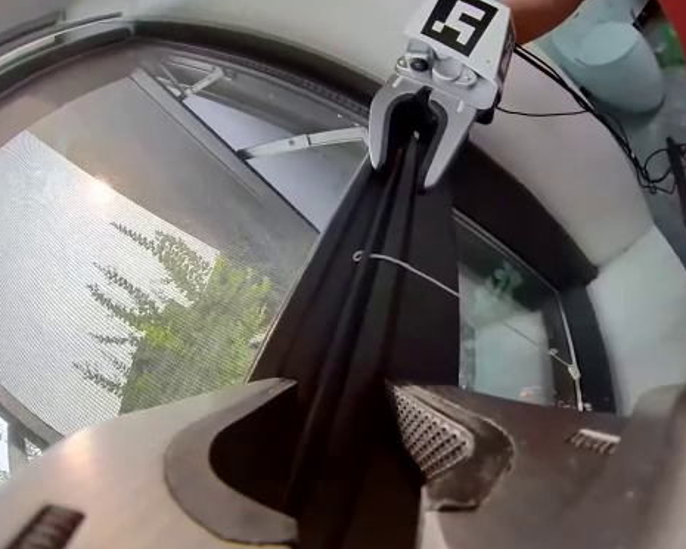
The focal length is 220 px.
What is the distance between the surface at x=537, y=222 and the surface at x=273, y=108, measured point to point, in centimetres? My estimate is 68.2 centimetres.
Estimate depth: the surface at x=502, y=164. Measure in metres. Maybe 0.383 metres.
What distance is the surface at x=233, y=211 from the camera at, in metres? Close to 0.504 metres.
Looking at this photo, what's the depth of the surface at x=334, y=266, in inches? The depth is 4.7 inches.
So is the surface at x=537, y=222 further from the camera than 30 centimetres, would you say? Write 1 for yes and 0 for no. 1
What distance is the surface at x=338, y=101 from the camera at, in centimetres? Roughly 32.8 centimetres from the viewpoint.
